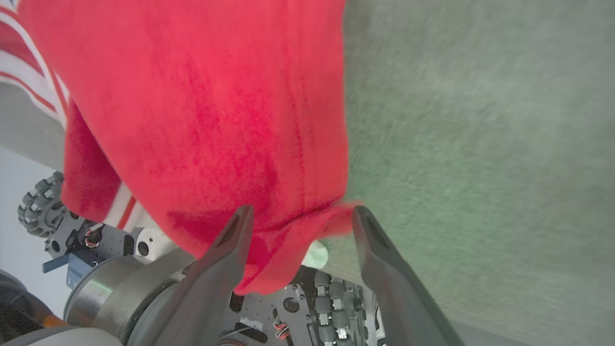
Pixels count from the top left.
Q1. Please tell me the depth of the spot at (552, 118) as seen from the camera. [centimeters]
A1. 8.9 cm

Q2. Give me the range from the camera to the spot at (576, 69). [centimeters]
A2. 8.4 cm

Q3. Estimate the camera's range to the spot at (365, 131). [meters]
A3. 0.119 m

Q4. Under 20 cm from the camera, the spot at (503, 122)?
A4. yes

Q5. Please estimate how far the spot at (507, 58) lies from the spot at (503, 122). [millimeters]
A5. 22 mm

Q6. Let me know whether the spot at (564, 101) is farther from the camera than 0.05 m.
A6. yes

